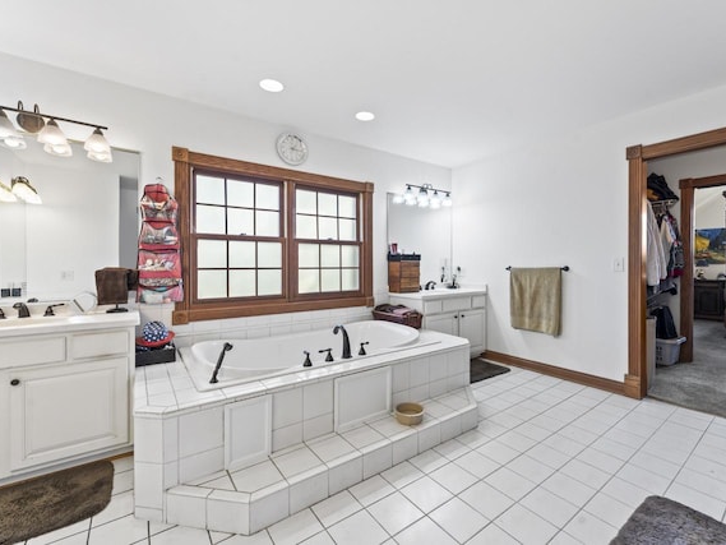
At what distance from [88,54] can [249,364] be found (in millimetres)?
2419

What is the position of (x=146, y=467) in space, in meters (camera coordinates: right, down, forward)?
(-1.04, 0.94, 1.69)

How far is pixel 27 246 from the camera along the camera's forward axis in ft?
7.82

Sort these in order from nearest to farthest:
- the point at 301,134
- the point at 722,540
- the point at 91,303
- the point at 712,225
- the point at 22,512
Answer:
the point at 722,540 → the point at 22,512 → the point at 91,303 → the point at 301,134 → the point at 712,225

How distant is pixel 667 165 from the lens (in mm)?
3803

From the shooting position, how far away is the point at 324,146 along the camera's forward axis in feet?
11.8

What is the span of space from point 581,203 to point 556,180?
1.22 ft

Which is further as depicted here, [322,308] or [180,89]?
[322,308]

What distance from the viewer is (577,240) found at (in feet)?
11.0

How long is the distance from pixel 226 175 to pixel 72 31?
1.29 meters

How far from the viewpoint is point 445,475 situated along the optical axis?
197cm

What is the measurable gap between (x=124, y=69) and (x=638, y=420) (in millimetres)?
4621

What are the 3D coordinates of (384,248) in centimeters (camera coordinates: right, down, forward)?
(27, -29, 408)

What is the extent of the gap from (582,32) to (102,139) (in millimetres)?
3140

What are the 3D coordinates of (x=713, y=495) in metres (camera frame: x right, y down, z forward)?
(1.88, 1.19, 1.71)

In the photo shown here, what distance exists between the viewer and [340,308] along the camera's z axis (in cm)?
368

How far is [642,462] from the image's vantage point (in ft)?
6.62

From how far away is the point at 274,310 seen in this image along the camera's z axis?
3294mm

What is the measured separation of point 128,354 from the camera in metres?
2.26

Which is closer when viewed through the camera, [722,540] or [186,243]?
[722,540]

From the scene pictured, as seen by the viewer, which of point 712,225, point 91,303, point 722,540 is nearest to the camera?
point 722,540

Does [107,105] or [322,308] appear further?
[322,308]

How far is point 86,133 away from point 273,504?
9.10 ft
